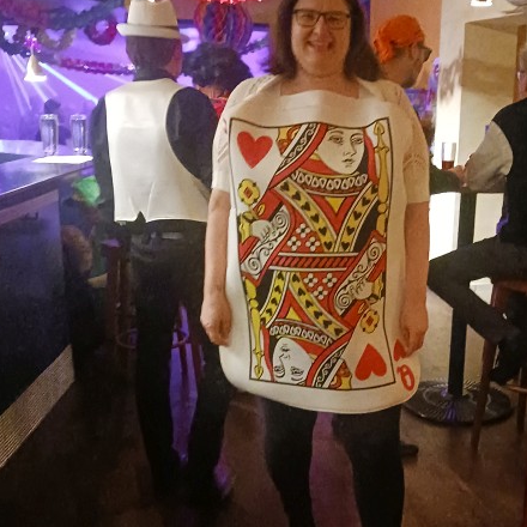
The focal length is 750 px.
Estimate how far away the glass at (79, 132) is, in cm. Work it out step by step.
Edge pixels: (78, 114), (79, 154)
Physical span ≈ 21.0 cm
Span in pixels = √((79 - 78)² + (154 - 114)²) = 40 px
Distance = focal length · physical span / span in pixels = 750 · 21.0 / 40 = 393.8 cm
